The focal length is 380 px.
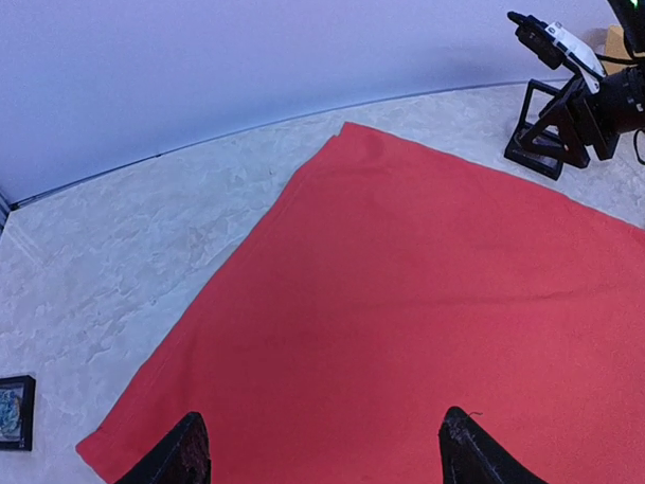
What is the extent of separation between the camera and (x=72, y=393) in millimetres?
248

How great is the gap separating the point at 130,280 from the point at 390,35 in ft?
1.363

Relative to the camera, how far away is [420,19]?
0.415 metres

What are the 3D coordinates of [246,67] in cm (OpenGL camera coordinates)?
(-9.2, 21.2, -41.4)

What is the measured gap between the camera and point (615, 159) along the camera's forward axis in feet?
1.232

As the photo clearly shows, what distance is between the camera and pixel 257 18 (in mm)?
370

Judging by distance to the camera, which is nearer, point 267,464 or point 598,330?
point 267,464

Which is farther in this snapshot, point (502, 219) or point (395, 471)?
point (502, 219)

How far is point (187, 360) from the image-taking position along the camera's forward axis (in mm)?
264

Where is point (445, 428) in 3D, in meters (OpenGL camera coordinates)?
(0.033, -0.050, -0.089)

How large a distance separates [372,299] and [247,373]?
0.361 ft

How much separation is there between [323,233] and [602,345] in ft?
0.853

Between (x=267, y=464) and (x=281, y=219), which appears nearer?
(x=267, y=464)

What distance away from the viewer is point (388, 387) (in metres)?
0.241

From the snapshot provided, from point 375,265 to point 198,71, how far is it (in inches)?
12.13

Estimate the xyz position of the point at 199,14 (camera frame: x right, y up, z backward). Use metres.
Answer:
(-0.135, 0.252, -0.347)

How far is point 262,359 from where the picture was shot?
262 mm

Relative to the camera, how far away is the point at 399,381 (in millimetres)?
243

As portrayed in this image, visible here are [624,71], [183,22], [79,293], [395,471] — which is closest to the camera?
[395,471]

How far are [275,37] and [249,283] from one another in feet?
0.947

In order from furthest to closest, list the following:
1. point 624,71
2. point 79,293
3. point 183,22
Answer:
point 183,22, point 79,293, point 624,71

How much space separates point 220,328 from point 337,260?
0.110 meters

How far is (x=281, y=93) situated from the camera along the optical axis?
17.87 inches
